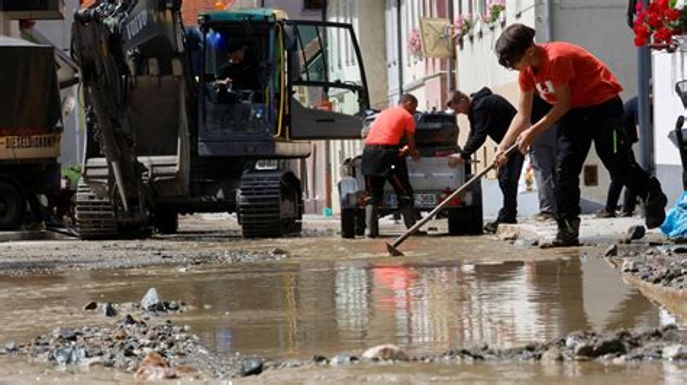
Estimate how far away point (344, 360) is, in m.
7.418
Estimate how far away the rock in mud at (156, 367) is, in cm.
735.5
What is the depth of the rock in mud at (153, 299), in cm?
1062.5
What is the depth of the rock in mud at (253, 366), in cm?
725.8
